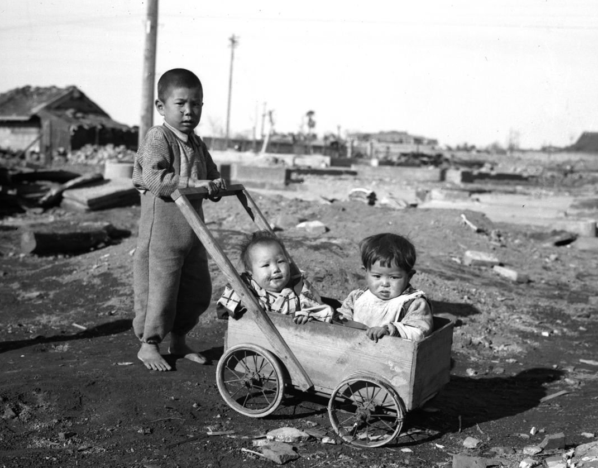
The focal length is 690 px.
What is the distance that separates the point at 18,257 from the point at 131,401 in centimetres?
658

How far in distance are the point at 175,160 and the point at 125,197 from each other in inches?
405

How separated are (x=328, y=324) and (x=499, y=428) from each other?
4.43 ft

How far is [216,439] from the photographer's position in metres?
3.85

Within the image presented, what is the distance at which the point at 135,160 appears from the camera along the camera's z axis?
4.78 metres

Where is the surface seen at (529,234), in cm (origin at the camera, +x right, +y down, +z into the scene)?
(450, 2, 1337)

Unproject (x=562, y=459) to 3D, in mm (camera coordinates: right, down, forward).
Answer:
(1414, 1212, 3655)

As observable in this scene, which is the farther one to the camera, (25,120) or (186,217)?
(25,120)

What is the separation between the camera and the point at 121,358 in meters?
5.30

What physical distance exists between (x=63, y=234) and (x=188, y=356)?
5.84 meters

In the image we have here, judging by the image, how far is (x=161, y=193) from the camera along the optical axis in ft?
14.6

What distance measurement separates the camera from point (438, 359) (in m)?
3.93

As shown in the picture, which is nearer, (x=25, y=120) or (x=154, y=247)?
(x=154, y=247)

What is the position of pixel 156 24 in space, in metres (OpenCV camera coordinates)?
(-3.40, -4.97, 16.49)

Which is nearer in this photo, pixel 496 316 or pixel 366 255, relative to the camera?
pixel 366 255

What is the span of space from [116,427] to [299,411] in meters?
1.12

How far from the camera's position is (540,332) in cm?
704

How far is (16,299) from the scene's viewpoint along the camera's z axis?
764 centimetres

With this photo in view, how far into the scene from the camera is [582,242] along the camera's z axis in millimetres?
12771

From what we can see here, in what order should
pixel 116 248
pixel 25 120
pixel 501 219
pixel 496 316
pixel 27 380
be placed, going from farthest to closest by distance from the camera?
pixel 25 120 → pixel 501 219 → pixel 116 248 → pixel 496 316 → pixel 27 380

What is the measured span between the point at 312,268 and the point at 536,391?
10.3 feet

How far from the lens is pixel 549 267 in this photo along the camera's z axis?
34.9ft

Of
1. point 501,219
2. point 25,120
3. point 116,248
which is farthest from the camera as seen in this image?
point 25,120
